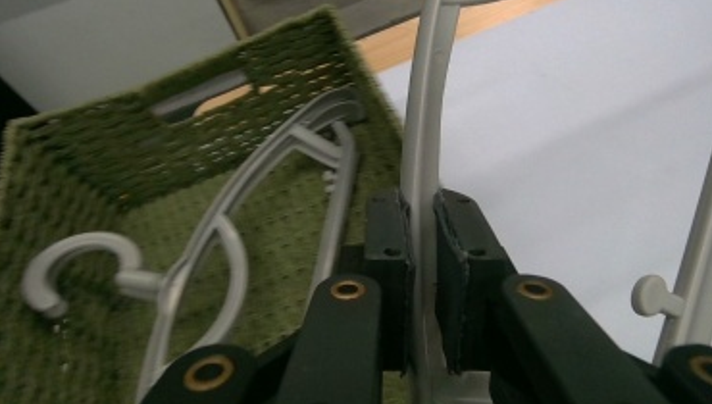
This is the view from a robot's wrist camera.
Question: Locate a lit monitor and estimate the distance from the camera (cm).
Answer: No lit monitor in view, so I can't say.

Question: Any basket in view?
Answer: yes

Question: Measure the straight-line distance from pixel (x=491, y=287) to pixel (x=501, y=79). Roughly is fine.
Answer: about 38 cm

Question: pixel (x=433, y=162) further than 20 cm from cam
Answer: no

